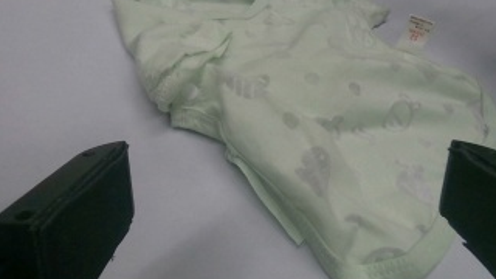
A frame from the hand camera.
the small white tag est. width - 2 centimetres
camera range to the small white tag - 26 centimetres
